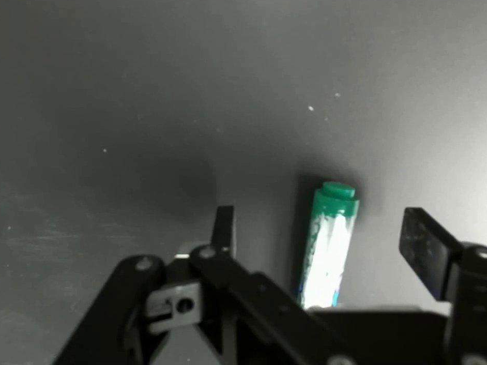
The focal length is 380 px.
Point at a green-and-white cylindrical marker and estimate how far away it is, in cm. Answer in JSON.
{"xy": [329, 241], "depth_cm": 16.8}
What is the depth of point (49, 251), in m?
0.187
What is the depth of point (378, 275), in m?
0.192
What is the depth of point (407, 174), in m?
0.181
